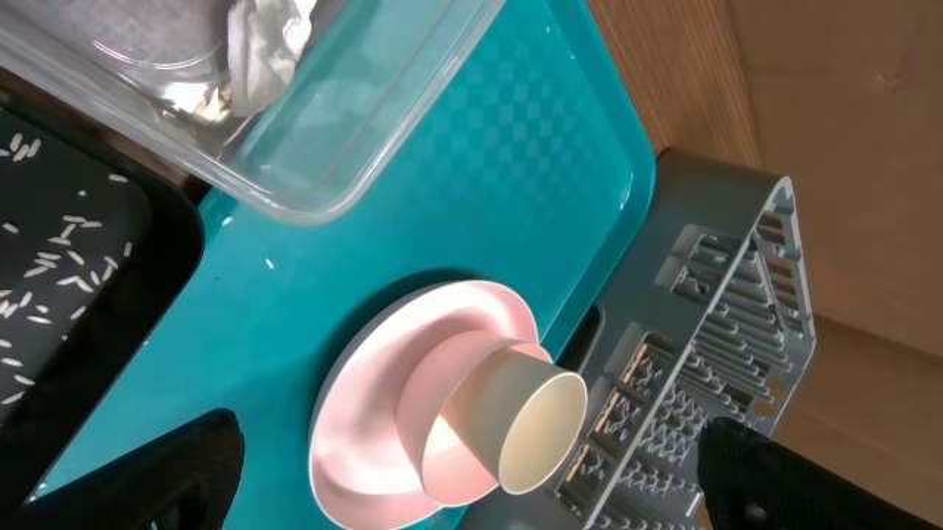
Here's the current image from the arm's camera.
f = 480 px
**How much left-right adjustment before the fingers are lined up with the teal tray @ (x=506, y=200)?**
Lining my fingers up with the teal tray @ (x=506, y=200) takes a sideways move of 2.3 centimetres right.

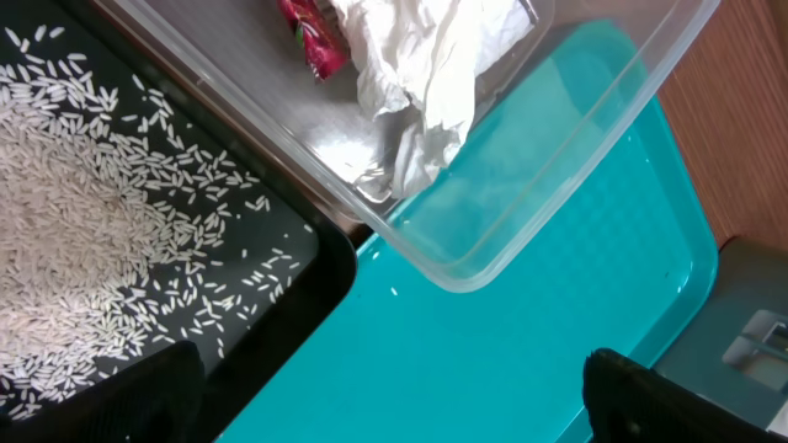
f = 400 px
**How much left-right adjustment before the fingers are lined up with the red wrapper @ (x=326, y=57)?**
Lining my fingers up with the red wrapper @ (x=326, y=57) takes a sideways move of 2.6 centimetres left.

